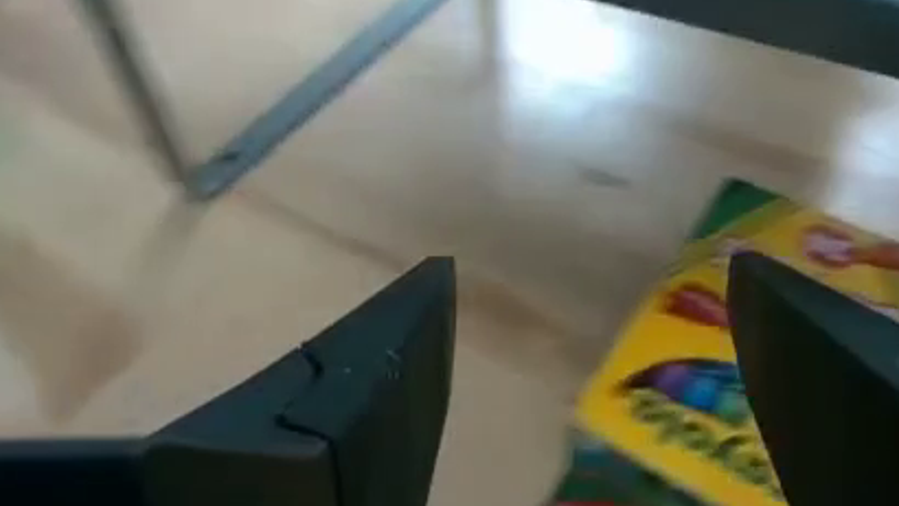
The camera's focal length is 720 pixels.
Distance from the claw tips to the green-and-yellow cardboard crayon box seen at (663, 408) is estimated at 0.07 m.
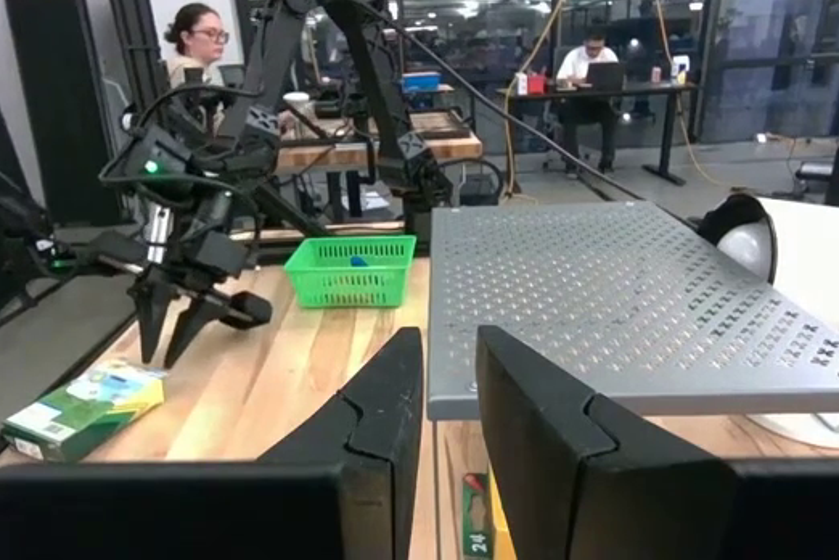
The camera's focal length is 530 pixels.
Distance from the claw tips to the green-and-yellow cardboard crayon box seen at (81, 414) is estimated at 0.43 m.
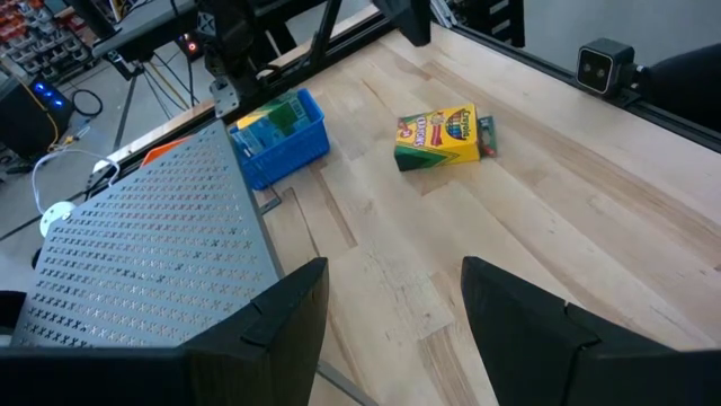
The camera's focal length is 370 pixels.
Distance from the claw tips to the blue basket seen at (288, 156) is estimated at 0.42 m.
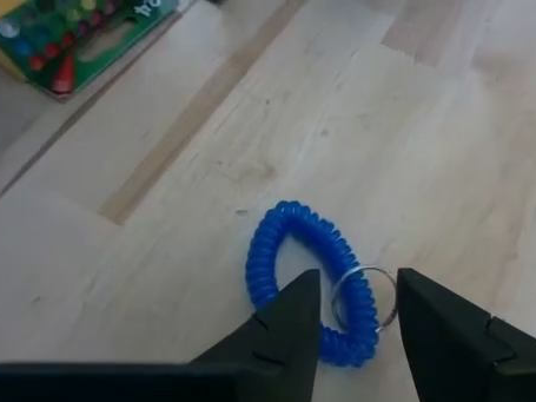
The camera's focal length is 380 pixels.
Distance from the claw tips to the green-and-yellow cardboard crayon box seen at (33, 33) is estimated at 0.16 m.
